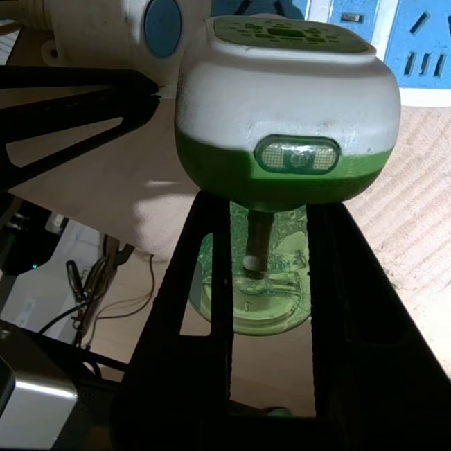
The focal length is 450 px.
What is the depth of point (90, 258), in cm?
83.7
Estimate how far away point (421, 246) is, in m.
0.268
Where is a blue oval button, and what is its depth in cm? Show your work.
Location: (163, 13)
Endpoints: (144, 24), (181, 24)
Apparent size = 181 - 144 = 37 px
Actual size: about 1.3 cm
Distance from the camera = focal length * actual size / apparent size = 450 * 1.3 / 37 = 15.8 cm
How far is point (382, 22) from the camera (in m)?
0.167
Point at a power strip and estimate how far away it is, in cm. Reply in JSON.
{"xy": [431, 13], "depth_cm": 16.7}
